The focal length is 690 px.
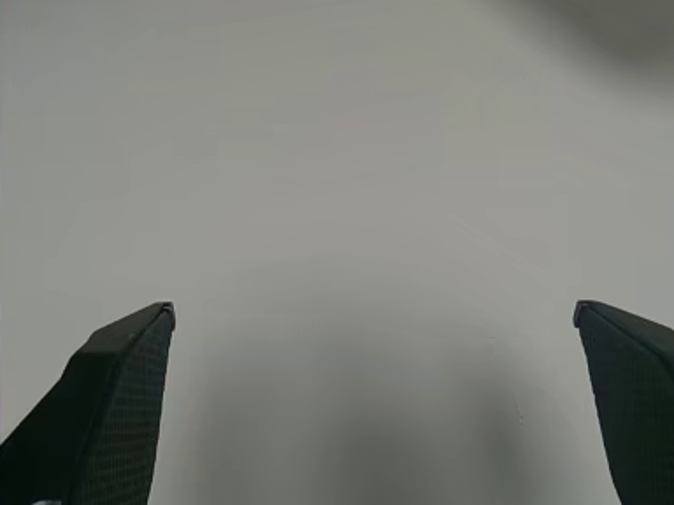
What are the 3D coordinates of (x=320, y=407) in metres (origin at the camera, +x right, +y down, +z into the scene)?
(-0.005, 0.047, 0.208)

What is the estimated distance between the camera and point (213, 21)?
34.7 cm

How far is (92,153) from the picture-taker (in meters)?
0.285

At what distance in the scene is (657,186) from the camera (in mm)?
274

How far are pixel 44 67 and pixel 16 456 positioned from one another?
282mm

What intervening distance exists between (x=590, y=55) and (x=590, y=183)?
90 mm

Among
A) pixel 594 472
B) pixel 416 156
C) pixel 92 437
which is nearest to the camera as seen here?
pixel 92 437

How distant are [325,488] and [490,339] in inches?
2.85

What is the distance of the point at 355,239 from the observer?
251mm

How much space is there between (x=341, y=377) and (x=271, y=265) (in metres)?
0.051

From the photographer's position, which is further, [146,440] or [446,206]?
[446,206]

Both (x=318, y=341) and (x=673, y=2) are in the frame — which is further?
(x=673, y=2)

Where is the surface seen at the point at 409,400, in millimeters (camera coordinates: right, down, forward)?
(22, 45, 210)

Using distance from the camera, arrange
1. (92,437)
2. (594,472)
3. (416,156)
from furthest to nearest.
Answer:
1. (416,156)
2. (594,472)
3. (92,437)

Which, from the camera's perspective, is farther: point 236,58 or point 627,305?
point 236,58

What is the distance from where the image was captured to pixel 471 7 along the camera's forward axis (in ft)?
1.176

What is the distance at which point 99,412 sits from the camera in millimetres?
90

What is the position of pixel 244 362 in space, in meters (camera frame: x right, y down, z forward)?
(-0.030, 0.035, 0.219)

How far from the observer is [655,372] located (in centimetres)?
9.9

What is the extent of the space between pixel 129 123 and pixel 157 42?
0.061 meters

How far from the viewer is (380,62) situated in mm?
324

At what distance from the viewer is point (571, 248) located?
0.252 m

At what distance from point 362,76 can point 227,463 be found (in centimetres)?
18.9
